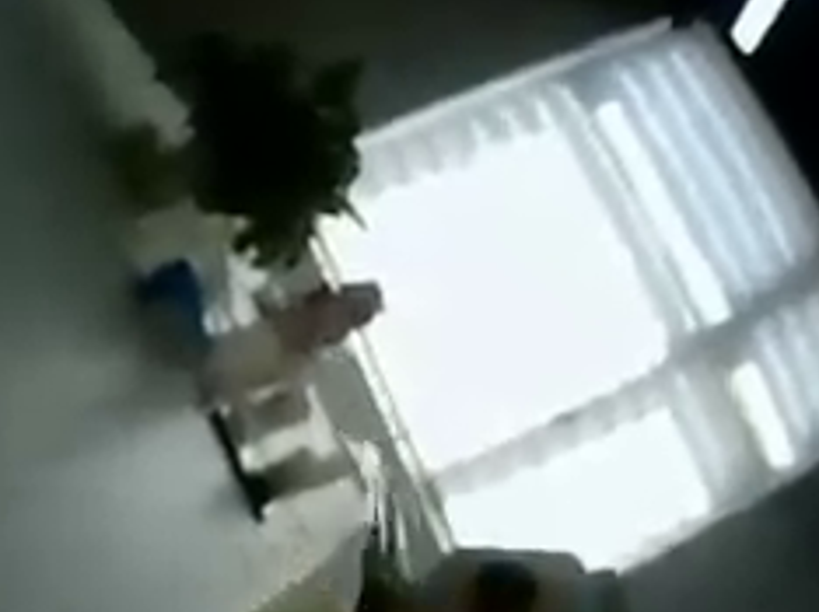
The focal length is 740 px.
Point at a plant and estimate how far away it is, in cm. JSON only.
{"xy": [271, 117], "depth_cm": 106.3}
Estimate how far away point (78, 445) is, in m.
0.54
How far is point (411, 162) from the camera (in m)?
2.54
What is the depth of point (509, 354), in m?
2.40
